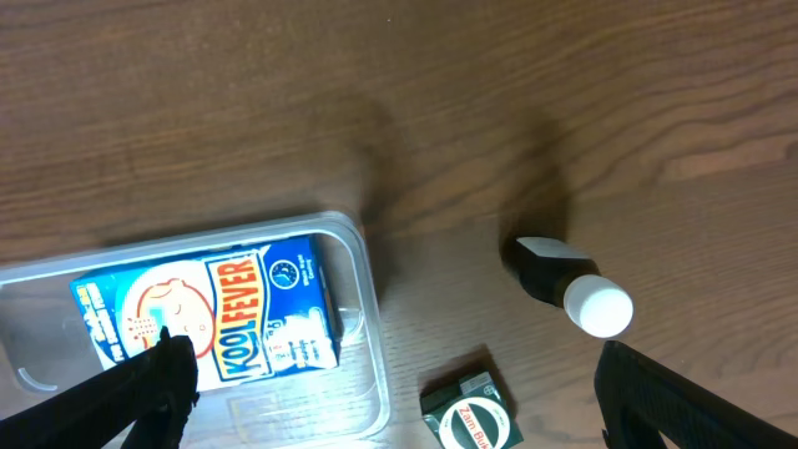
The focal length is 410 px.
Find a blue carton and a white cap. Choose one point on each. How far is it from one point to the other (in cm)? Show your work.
Blue carton: pixel (237, 297), depth ≈ 29.4 cm
White cap: pixel (596, 303), depth ≈ 21.7 cm
Gap in the image plane ≈ 22.3 cm
Depth gap = 29.4 − 21.7 = 7.7 cm
Total distance = √(gap in the image plane² + depth gap²) = √(22.3² + 7.7²) = 23.6 cm
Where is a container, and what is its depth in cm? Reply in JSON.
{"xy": [319, 407], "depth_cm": 34.7}
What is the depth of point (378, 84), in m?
0.299
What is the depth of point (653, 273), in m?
0.331
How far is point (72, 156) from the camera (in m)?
0.304
